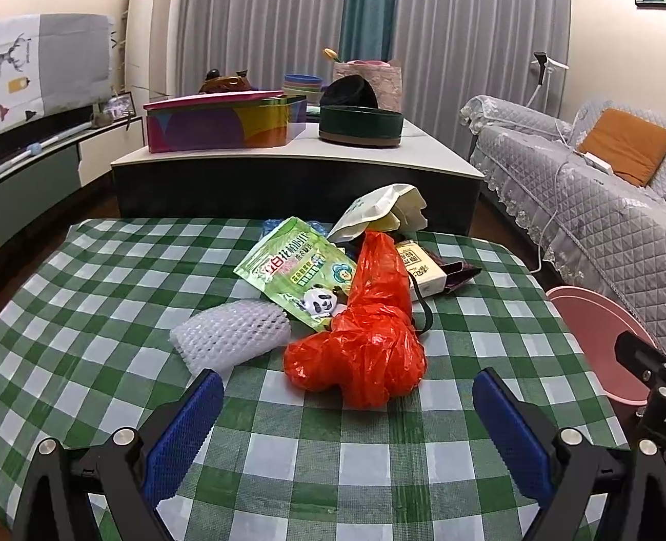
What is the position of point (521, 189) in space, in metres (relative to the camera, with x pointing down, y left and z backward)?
(-0.338, -0.760, -1.088)

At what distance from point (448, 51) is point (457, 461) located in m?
2.366

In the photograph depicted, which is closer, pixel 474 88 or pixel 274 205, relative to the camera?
pixel 274 205

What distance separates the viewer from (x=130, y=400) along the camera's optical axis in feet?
0.629

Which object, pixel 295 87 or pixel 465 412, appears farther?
pixel 295 87

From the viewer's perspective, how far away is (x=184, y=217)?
449 millimetres

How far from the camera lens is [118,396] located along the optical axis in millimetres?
192

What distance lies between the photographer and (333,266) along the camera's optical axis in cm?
29.8

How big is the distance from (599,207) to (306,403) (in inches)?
36.08

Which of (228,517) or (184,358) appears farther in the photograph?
(184,358)

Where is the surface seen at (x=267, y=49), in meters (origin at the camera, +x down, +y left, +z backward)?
(-1.536, 0.475, -1.770)

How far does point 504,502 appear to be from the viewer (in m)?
0.140

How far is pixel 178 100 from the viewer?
0.377m

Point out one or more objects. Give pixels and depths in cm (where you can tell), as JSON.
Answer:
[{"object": "low cabinet", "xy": [294, 178], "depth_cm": 41.9}, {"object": "cream box", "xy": [419, 268], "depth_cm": 31.6}, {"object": "crumpled paper bag", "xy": [381, 206], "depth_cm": 32.9}, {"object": "green pouch", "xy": [299, 271], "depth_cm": 28.3}, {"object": "red plastic bag", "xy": [365, 342], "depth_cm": 18.3}, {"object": "white foam net", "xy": [232, 335]}]

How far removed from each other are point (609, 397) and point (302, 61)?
2.301 meters

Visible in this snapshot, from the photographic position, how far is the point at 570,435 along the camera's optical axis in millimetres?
57

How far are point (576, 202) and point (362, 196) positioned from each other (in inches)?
30.77

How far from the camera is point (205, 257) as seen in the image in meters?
0.364
